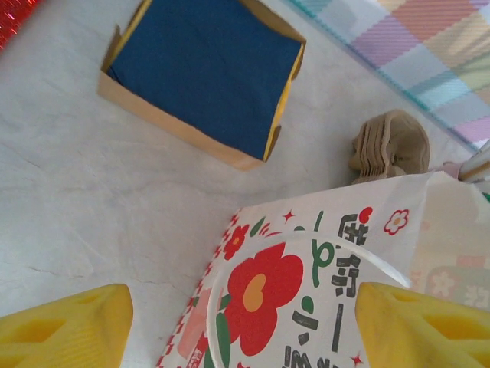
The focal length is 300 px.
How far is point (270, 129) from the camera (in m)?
0.40
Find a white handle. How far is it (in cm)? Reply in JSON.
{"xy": [377, 261], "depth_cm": 15.4}
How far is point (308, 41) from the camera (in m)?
0.51
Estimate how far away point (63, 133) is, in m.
0.32
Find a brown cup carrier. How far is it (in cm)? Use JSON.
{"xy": [388, 133], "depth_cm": 44.2}
